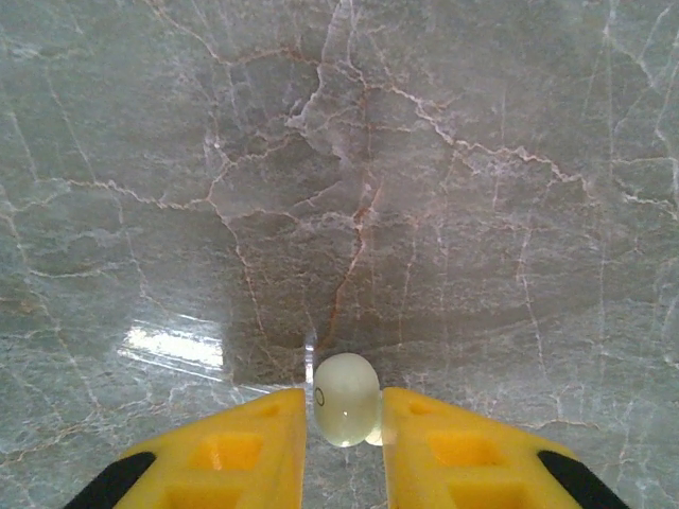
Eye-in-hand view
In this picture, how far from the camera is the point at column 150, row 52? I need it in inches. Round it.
About 3 in.
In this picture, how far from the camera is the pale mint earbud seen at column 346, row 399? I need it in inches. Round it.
About 4 in.
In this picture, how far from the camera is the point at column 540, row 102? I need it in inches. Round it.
About 3 in.
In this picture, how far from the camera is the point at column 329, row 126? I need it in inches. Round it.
About 3 in.
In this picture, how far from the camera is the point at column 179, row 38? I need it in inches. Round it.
About 3 in.
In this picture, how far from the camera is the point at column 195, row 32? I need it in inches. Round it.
About 3 in.
